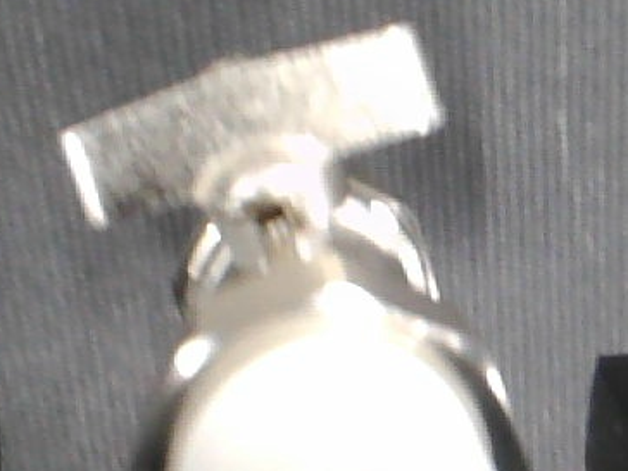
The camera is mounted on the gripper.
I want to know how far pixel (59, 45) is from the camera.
13.4 cm
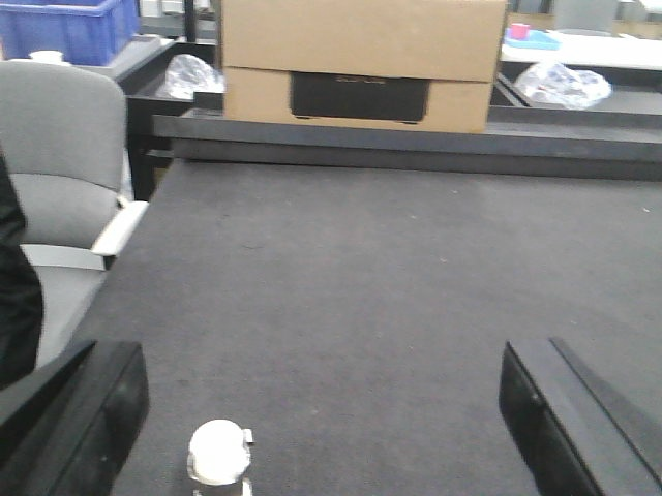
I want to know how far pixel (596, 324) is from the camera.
60.4 cm
